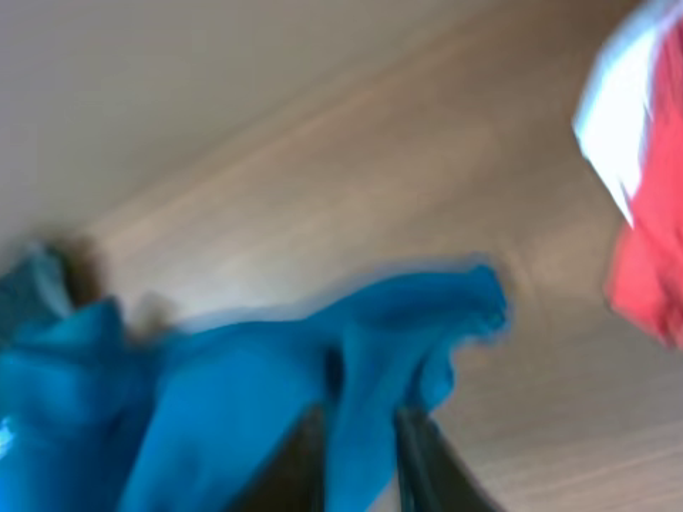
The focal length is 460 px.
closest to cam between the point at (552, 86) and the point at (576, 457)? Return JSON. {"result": "point at (576, 457)"}
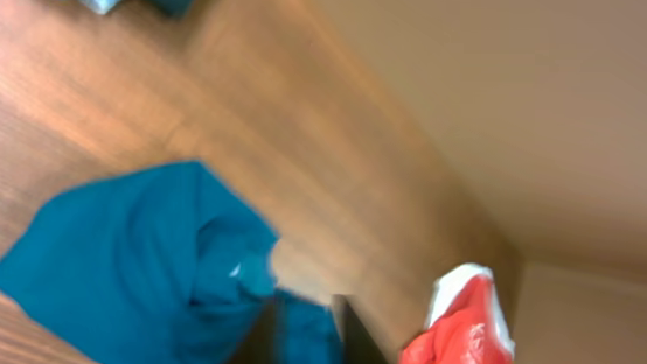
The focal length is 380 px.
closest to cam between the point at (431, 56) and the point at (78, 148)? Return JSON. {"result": "point at (78, 148)"}
